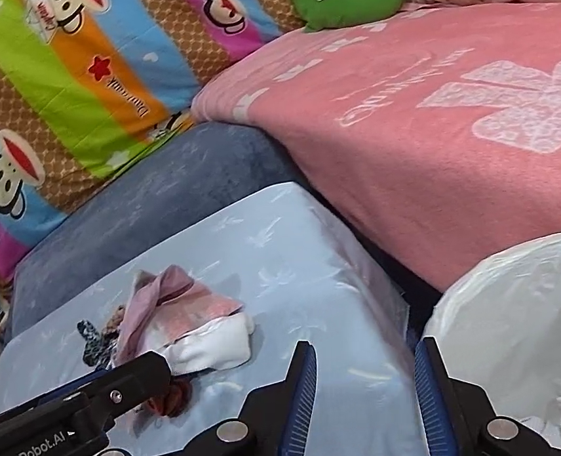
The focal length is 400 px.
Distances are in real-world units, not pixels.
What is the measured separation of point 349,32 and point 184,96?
48.6 centimetres

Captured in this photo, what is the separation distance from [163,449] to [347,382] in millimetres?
175

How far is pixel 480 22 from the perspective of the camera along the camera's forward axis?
0.677 meters

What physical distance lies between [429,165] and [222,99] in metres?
0.683

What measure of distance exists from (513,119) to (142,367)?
1.334 ft

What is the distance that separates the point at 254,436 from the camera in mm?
79

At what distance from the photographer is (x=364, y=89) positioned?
60.2 cm

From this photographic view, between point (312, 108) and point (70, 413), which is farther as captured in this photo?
point (312, 108)

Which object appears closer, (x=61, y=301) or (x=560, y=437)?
(x=560, y=437)

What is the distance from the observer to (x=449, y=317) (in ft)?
0.864

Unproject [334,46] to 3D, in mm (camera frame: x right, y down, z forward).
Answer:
(113, -437, 907)

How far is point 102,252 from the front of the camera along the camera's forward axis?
2.425 ft

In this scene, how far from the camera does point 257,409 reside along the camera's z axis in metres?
0.091

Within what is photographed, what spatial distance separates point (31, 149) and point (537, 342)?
1.104 m

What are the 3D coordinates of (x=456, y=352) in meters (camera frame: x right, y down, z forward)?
(0.127, 0.091, 0.268)

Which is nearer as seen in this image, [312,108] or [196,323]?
[196,323]

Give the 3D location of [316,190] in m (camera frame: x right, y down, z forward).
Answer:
(0.070, -0.074, 0.800)

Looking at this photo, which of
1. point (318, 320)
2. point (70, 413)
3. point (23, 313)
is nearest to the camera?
point (70, 413)

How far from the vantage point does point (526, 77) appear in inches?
17.21

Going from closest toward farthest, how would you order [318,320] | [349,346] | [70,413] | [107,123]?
[70,413]
[349,346]
[318,320]
[107,123]

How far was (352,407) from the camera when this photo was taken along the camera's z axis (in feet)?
0.862

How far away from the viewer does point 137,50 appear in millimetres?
960

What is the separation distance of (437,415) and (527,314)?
11.01 inches
